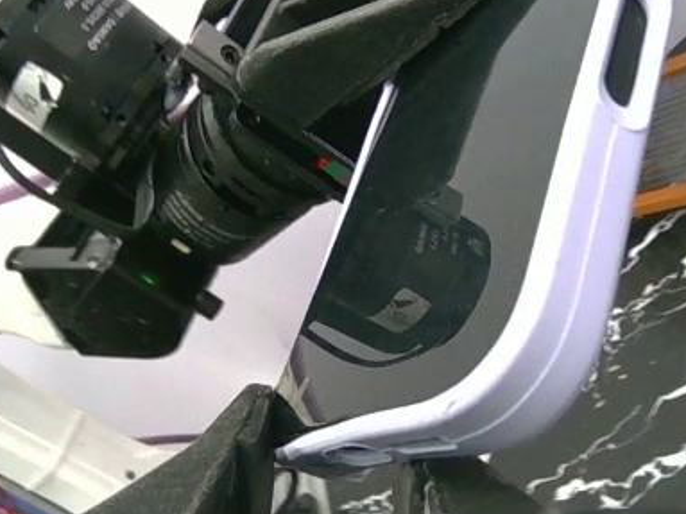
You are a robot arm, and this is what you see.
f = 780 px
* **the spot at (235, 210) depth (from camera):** 27 cm
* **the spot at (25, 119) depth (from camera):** 28 cm
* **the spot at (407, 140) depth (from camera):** 15 cm
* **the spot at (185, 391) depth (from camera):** 85 cm
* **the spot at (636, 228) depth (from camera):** 60 cm
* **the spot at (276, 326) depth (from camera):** 83 cm
